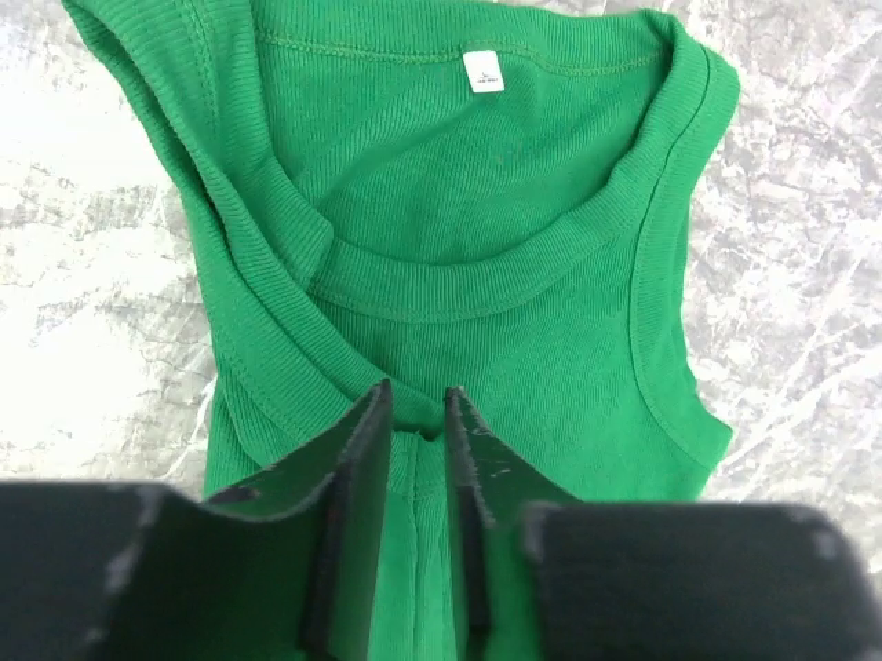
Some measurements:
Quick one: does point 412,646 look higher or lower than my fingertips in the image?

Lower.

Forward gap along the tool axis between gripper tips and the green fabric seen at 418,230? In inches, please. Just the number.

3.3

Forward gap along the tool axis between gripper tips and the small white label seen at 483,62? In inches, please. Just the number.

4.9

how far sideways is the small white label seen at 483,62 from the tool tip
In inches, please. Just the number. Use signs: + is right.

0.8

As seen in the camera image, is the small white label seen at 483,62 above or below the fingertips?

Above.

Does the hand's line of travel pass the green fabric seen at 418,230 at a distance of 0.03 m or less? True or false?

True.

